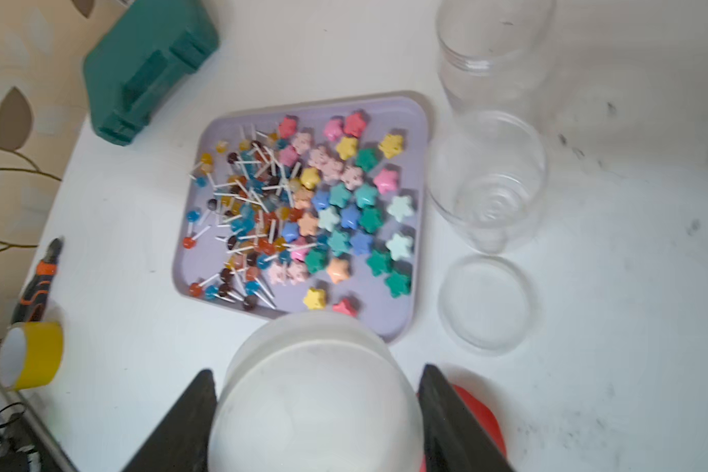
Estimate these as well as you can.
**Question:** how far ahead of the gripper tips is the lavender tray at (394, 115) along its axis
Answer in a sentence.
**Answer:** The lavender tray at (394, 115) lies ahead of the gripper tips, along the gripper axis, by 28.5 centimetres.

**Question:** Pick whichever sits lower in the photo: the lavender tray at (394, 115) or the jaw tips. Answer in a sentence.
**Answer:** In the photo, the jaw tips appear lower than the lavender tray at (394, 115).

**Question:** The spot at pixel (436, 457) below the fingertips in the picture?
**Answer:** Yes.

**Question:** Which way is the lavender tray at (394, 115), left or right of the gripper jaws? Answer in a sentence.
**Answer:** To line up with the lavender tray at (394, 115), the gripper must shift right.

